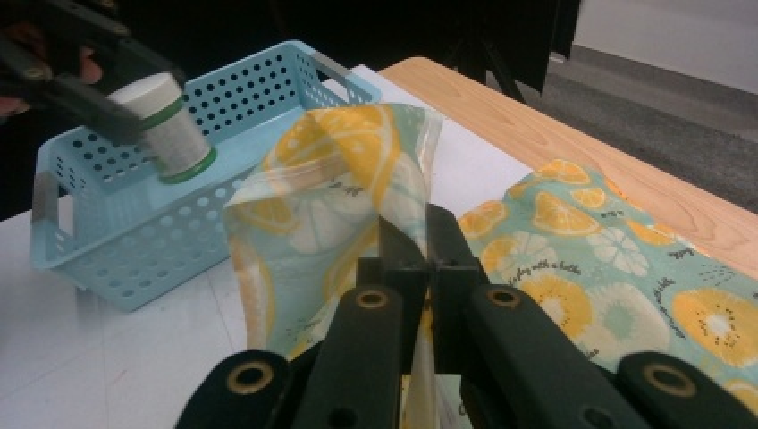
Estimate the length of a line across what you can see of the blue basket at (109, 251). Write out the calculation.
True size ≈ 28.9 cm
Edges: (32, 258), (354, 79)
Size in pixels = √((354 − 32)² + (258 − 79)²) = 368 px
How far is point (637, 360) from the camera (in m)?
0.058
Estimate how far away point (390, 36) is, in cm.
128.0
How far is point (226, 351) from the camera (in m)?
0.287
